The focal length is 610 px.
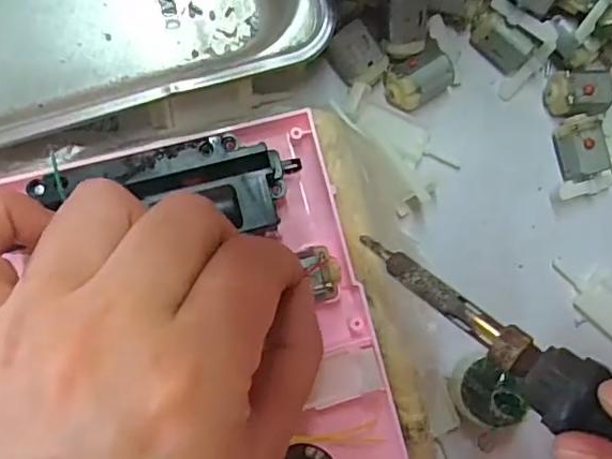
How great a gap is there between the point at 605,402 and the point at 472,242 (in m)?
0.130

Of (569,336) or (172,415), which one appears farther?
(569,336)

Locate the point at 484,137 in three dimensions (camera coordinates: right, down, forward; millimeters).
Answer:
(82, -42, 276)

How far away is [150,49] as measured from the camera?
0.259 m

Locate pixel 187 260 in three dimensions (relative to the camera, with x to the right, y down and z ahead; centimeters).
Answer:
(-3.1, 0.8, 15.9)

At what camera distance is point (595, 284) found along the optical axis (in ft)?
0.902

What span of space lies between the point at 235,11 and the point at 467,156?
0.121m

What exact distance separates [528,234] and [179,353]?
0.191m

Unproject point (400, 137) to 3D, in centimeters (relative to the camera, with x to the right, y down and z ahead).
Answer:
(4.2, -4.1, 26.8)

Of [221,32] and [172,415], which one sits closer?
[172,415]

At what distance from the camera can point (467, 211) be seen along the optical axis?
0.276 metres

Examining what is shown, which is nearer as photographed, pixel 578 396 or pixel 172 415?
pixel 172 415

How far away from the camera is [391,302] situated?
0.227 metres

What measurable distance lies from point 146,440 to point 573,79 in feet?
0.753

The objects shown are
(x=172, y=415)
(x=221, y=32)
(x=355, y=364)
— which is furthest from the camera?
(x=221, y=32)

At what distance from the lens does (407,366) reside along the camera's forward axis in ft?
0.738

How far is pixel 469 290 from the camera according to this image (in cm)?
27.3

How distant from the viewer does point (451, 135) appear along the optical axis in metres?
0.273

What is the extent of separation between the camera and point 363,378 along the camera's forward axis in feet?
0.731

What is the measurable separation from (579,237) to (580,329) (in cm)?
4.3

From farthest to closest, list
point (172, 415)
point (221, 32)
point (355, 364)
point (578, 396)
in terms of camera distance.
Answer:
1. point (221, 32)
2. point (355, 364)
3. point (578, 396)
4. point (172, 415)

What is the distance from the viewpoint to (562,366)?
0.534 ft

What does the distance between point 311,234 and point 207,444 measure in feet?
0.349
